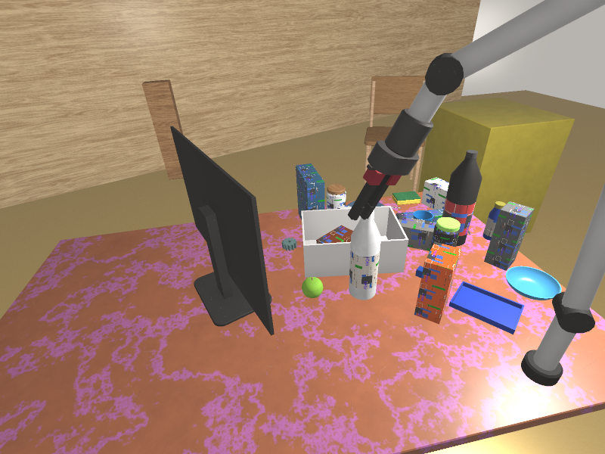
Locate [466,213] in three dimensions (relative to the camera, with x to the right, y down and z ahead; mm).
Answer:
(513, -41, 1035)

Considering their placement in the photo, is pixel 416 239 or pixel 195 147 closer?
pixel 195 147

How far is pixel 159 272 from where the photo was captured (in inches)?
41.51

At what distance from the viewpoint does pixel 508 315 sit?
2.758ft

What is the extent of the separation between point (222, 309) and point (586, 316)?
2.570 feet

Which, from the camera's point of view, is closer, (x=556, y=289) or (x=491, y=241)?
(x=556, y=289)

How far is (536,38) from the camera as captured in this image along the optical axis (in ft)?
1.405

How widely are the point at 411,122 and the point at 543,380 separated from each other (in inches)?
23.52

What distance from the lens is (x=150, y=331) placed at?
2.807ft

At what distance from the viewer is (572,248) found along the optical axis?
202.2 cm

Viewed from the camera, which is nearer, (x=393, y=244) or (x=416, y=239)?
(x=393, y=244)

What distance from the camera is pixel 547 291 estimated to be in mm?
899

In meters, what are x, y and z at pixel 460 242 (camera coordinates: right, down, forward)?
(0.526, 0.051, 1.096)

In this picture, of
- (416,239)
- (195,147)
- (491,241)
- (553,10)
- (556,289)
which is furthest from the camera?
(416,239)

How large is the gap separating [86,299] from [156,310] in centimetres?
23.5

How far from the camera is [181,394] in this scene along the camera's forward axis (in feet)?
2.315

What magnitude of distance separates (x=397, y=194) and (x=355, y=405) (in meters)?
0.908

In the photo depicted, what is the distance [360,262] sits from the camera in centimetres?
84.8

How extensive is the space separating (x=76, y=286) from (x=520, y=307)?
127.1cm

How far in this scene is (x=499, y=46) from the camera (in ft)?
1.449

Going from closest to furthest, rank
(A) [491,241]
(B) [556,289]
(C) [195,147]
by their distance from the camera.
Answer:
1. (C) [195,147]
2. (B) [556,289]
3. (A) [491,241]

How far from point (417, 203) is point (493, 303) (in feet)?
1.849

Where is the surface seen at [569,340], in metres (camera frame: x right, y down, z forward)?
(0.507, 0.216, 0.627)
